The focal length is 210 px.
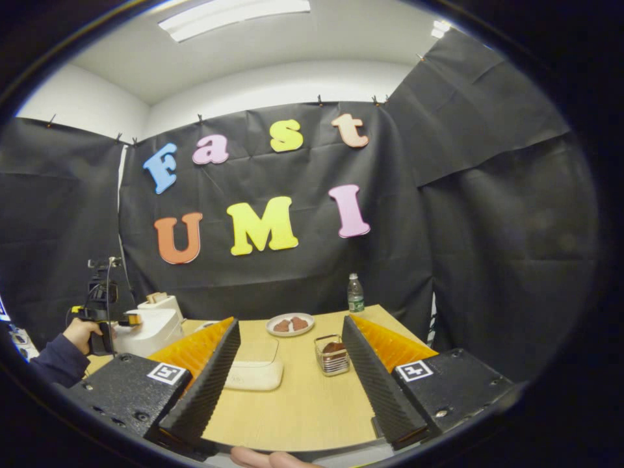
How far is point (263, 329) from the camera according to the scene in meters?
0.780

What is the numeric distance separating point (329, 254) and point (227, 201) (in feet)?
2.121

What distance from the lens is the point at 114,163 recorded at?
83.2 centimetres

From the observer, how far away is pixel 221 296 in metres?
0.995

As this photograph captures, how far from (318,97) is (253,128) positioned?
1.917 feet

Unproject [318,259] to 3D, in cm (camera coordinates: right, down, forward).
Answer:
(3.4, 15.2, 109.2)

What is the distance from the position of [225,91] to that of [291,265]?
6.708 ft

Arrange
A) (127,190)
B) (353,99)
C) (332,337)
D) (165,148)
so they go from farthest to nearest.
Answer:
(353,99)
(165,148)
(127,190)
(332,337)

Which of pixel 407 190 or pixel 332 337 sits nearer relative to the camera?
pixel 332 337

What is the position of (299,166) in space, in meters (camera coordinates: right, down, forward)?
(-0.065, -0.449, 1.166)

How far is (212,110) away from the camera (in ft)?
4.186

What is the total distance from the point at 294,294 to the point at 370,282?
0.416 m

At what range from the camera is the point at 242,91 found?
1455 millimetres

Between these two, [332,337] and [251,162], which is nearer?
[332,337]

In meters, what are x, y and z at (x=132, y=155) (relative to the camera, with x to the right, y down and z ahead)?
(-1.291, -0.690, 1.009)

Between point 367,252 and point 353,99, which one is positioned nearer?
point 367,252

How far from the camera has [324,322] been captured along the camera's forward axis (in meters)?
0.820

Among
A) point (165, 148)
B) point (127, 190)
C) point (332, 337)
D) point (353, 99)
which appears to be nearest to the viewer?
point (332, 337)

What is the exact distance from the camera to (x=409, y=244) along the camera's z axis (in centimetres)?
109.7

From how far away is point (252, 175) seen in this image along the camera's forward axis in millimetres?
1125

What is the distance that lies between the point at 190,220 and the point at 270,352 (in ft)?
2.940

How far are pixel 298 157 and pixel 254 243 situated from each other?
61.8cm

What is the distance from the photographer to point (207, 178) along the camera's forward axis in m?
1.089
